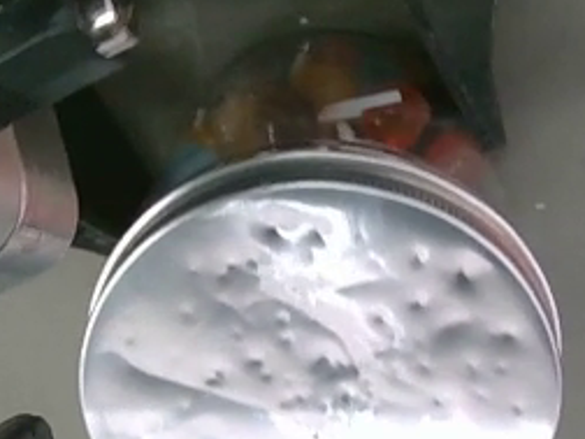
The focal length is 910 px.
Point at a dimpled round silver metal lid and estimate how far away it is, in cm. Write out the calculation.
Pixel: (323, 351)
Edges: (82, 365), (558, 365)
Size in the image = 558 - 82 = 476 px
Physical size ≈ 8.2 cm
Distance from the camera = focal length · physical size / size in the image = 910 · 8.2 / 476 = 15.7 cm
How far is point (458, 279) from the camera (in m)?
0.149
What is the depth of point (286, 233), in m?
0.146
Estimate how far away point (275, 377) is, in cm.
15.8
